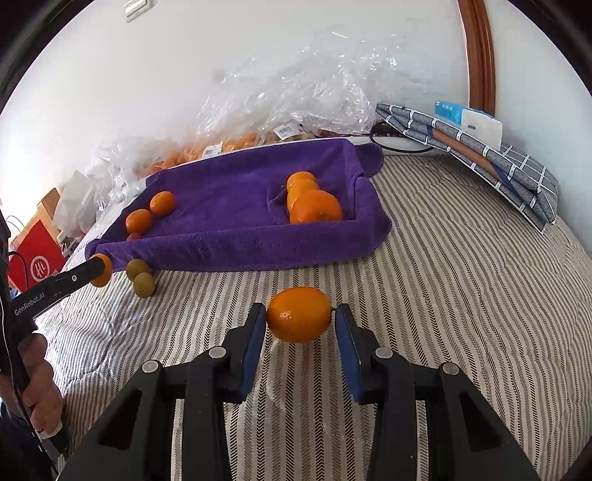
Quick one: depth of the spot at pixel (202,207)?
Roughly 27.5 centimeters.
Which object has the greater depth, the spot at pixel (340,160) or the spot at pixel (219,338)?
The spot at pixel (340,160).
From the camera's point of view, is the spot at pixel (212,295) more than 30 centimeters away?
Nope.
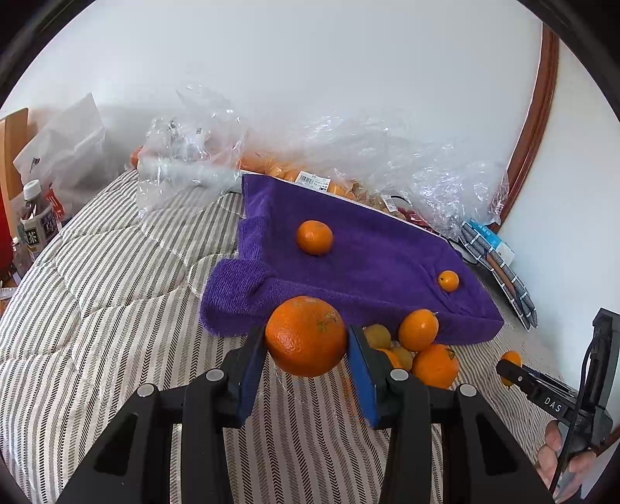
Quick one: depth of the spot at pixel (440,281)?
Roughly 29.9 centimeters.
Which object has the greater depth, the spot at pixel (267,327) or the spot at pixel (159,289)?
The spot at pixel (159,289).
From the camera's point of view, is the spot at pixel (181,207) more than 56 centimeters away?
Nope.
